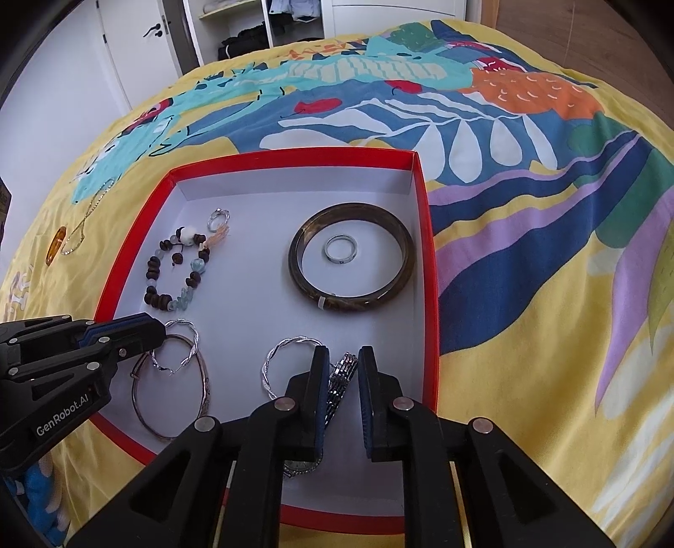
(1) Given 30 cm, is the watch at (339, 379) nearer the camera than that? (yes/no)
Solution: yes
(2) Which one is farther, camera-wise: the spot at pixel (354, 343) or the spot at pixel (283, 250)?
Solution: spot at pixel (283, 250)
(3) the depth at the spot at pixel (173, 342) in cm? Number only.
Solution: 14.1
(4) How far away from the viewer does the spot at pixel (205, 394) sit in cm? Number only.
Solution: 12.5
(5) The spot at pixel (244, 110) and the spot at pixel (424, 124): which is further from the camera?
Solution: spot at pixel (244, 110)
